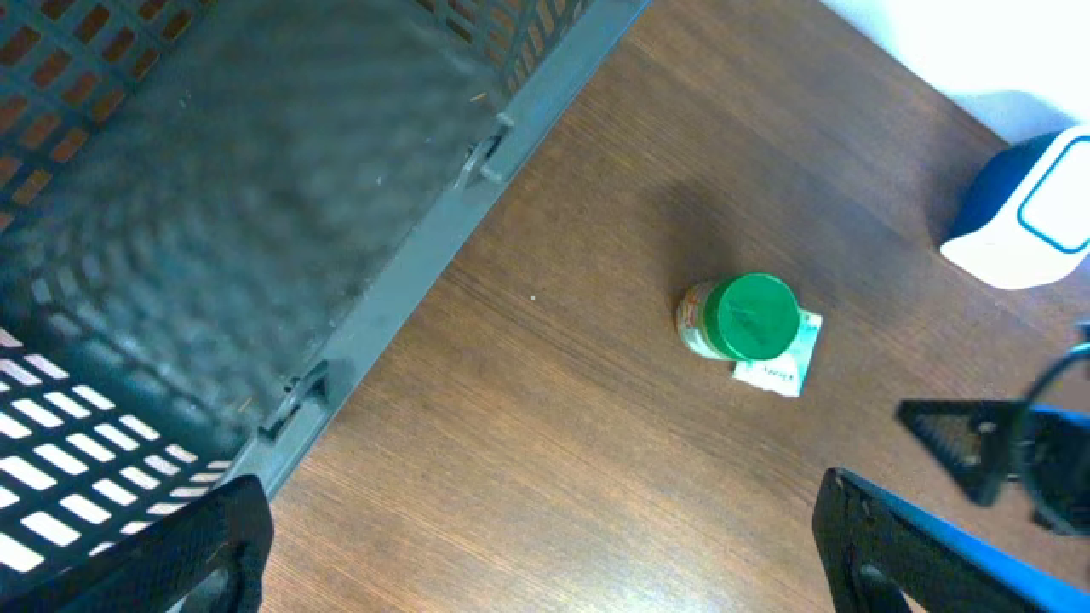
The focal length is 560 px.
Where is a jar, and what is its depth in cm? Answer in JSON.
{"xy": [740, 315], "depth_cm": 40.7}
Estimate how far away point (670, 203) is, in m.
0.492
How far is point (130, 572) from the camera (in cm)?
6.5
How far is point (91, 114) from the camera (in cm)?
40.9
